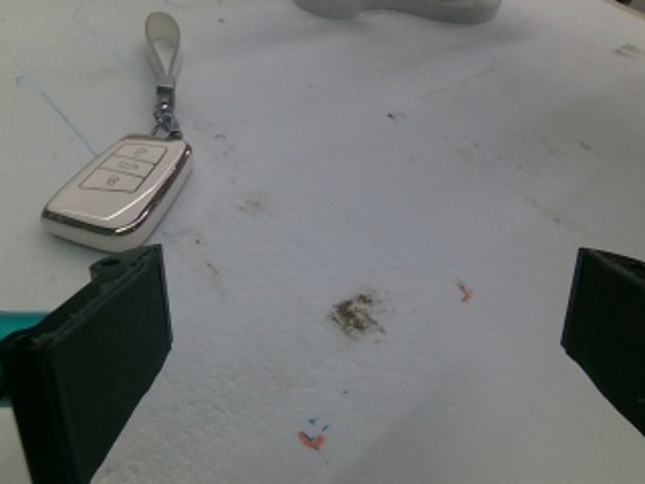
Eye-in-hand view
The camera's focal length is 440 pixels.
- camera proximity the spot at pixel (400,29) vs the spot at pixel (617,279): The spot at pixel (617,279).
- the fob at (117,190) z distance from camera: 182 mm.
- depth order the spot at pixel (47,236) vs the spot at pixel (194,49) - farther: The spot at pixel (194,49).
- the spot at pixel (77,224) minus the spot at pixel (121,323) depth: 96 mm.
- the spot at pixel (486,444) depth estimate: 159 mm.
